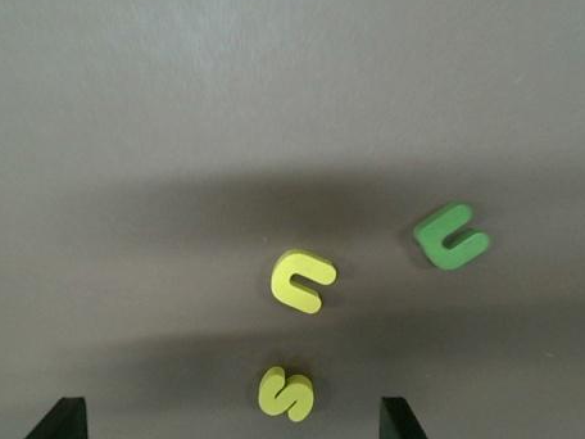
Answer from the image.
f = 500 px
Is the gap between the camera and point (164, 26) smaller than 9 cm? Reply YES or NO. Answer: NO
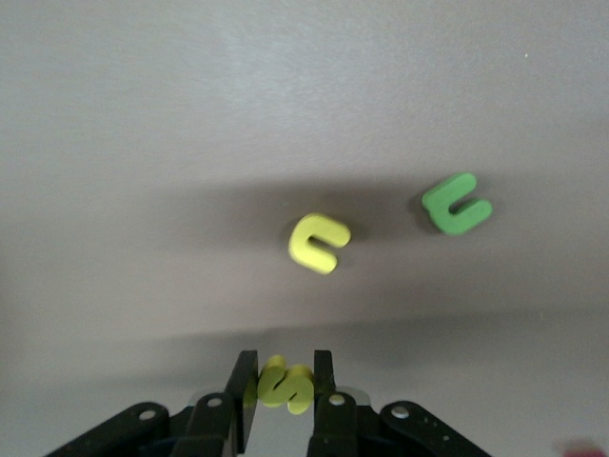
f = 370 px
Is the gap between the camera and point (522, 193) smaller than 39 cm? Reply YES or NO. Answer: YES
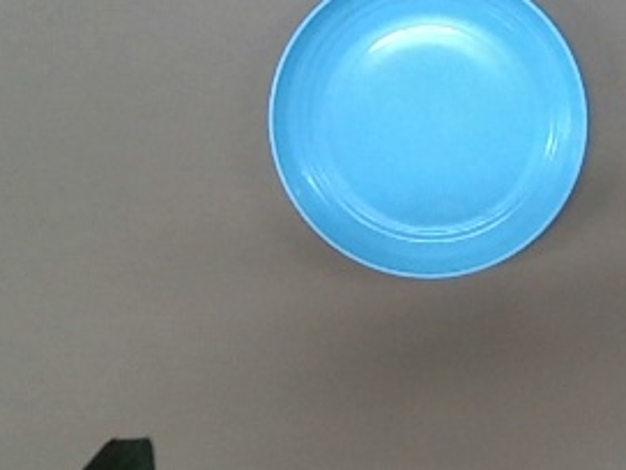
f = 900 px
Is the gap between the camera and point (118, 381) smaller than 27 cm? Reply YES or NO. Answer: NO
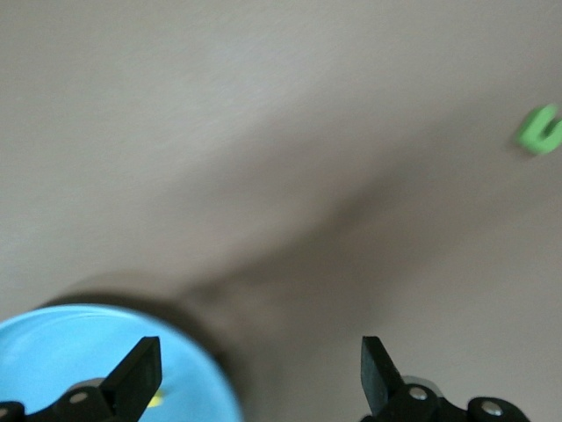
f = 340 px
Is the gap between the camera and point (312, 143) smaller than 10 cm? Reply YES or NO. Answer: NO
